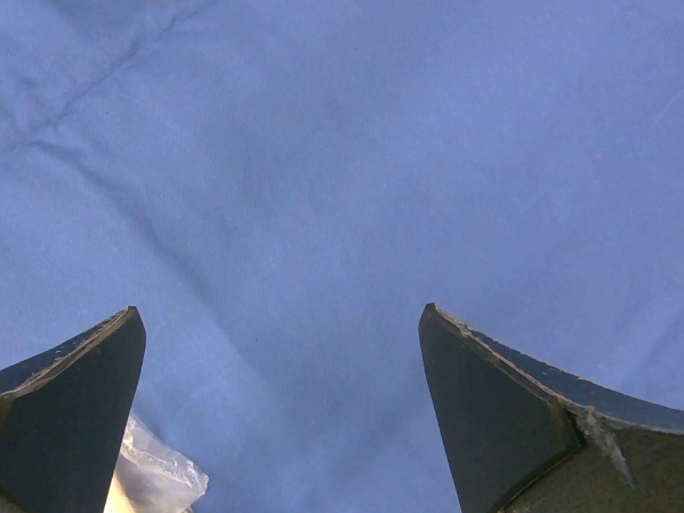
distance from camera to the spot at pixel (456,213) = 293 mm
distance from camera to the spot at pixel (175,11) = 263 mm
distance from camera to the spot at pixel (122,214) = 248 mm
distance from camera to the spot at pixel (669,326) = 319 mm
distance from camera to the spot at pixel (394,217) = 284 mm
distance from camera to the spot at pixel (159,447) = 239 mm
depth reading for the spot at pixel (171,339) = 248 mm
